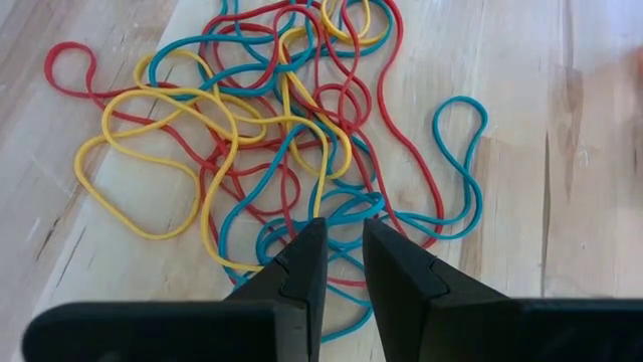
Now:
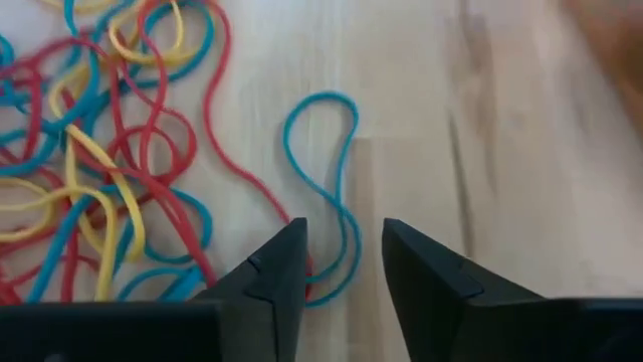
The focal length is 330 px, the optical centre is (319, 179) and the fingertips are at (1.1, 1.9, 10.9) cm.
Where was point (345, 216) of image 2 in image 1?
[471, 184]
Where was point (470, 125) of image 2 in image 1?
[559, 146]
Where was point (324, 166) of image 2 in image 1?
[457, 148]
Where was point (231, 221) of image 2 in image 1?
[390, 172]
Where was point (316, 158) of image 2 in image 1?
[453, 142]
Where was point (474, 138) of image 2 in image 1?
[560, 156]
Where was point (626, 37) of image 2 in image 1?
out of view
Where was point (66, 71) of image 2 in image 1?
[287, 29]
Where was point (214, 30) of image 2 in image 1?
[391, 28]
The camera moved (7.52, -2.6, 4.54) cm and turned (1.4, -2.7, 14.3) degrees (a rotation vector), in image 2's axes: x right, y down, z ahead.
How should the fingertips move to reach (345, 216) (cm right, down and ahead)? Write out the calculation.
In image 1: (471, 184)
Lens distortion: small
Without the rotation = (471, 184) rotated by (-1.4, 2.7, -14.3) degrees = (487, 152)
Shift in x = 487 - 345 = 142 px
Pixels from centre = 487 - 319 = 168 px
Depth = (focal length × move right - pixels from centre × move ahead) / shift = (330 × 7.52 - 168 × 4.54) / 142 = (2481.6 - 762.72) / 142 = 1718.88 / 142 = 12.1 cm
Right of the camera = (x - centre x) × depth / focal length = (345 - 319) × 12.1 / 330 = 1.0 cm
Down from the camera = (y - centre y) × depth / focal length = (216 - 179) × 12.1 / 330 = 1.4 cm
Offset = (right, down, depth) - fingertips = (1.0, 1.4, 12.1) - (1.1, 1.9, 10.9) = (-0.1, -0.5, 1.2) cm
Between the fingers? maybe
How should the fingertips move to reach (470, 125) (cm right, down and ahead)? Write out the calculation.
In image 1: (559, 146)
Lens distortion: small
Without the rotation = (559, 146) rotated by (-1.4, 2.7, -14.3) degrees = (567, 91)
Shift in x = 567 - 470 = 97 px
Pixels from centre = 567 - 319 = 248 px
Depth = (focal length × move right - pixels from centre × move ahead) / shift = (330 × 7.52 - 248 × 4.54) / 97 = (2481.6 - 1125.92) / 97 = 1355.68 / 97 = 14.0 cm
Right of the camera = (x - centre x) × depth / focal length = (470 - 319) × 14.0 / 330 = 6.4 cm
Down from the camera = (y - centre y) × depth / focal length = (125 - 179) × 14.0 / 330 = -2.3 cm
Offset = (right, down, depth) - fingertips = (6.4, -2.3, 14.0) - (1.1, 1.9, 10.9) = (5.3, -4.2, 3.1) cm
Between the fingers? no
